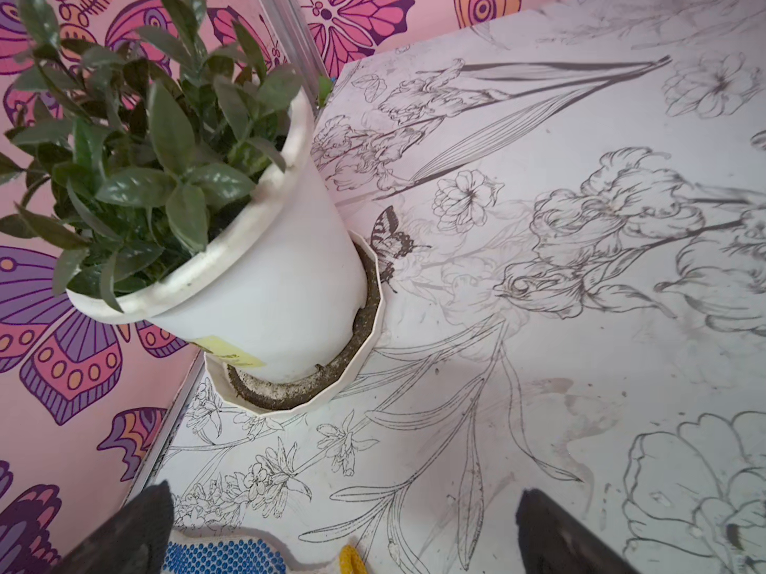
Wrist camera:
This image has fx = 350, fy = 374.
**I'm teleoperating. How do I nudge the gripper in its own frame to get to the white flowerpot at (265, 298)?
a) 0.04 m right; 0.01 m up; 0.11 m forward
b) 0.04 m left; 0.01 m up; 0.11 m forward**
b) 0.04 m left; 0.01 m up; 0.11 m forward

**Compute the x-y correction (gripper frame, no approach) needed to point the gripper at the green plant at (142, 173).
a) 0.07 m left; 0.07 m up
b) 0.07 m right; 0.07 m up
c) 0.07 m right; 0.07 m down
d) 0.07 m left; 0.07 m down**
a) 0.07 m left; 0.07 m up

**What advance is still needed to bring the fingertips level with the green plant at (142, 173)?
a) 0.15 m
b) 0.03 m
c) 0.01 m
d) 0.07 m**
d) 0.07 m

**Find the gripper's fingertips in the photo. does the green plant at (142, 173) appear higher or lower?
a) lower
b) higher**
b) higher

